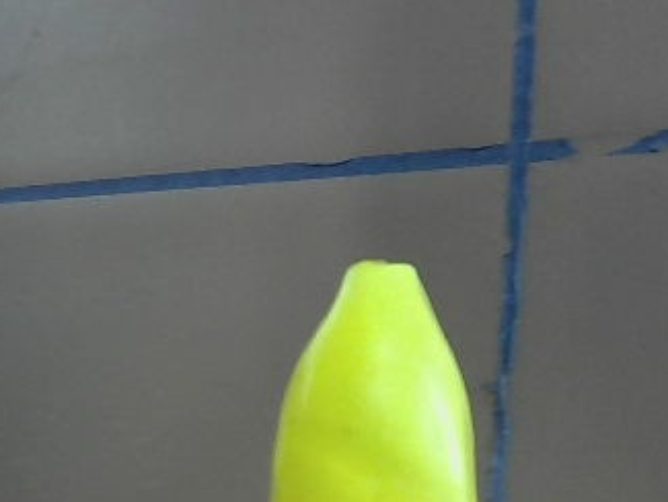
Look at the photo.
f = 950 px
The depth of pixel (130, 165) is 556 millimeters.
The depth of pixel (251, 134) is 523 millimeters.
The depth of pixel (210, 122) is 537 millimeters.
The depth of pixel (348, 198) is 484 millimeters.
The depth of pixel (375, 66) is 499 millimeters.
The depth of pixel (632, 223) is 419 millimeters.
